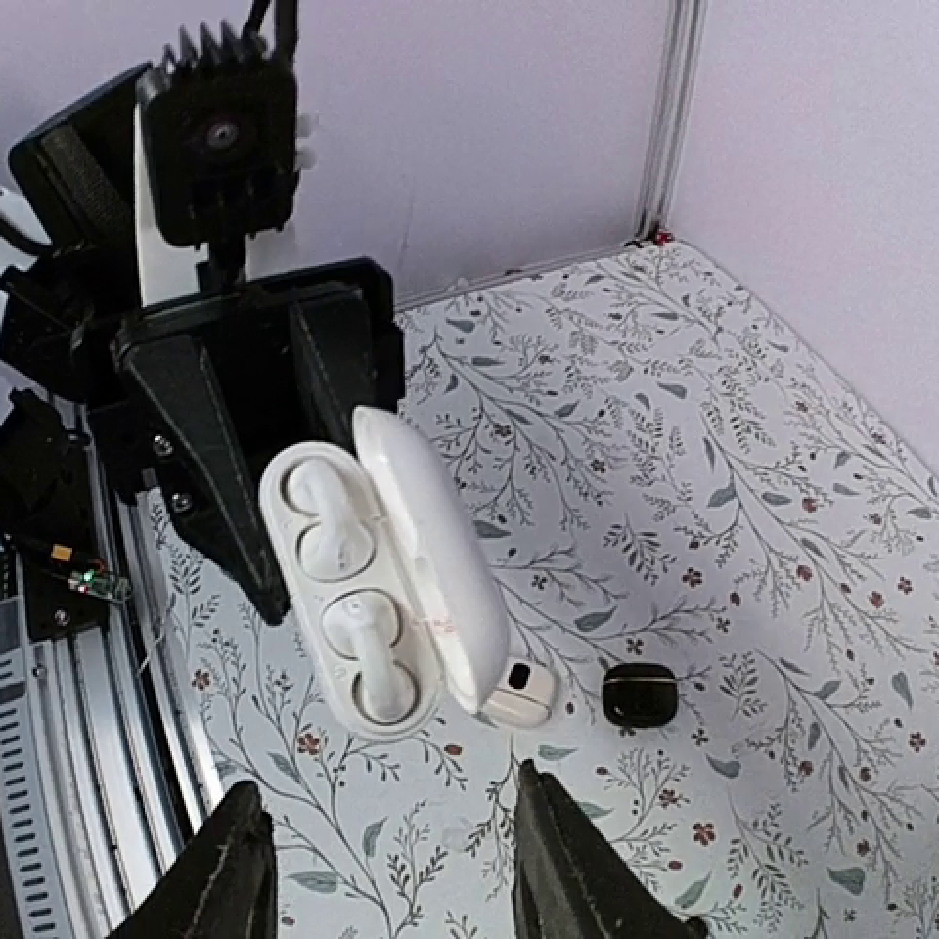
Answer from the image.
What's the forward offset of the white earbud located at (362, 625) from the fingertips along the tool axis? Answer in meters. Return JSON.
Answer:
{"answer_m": 0.038}
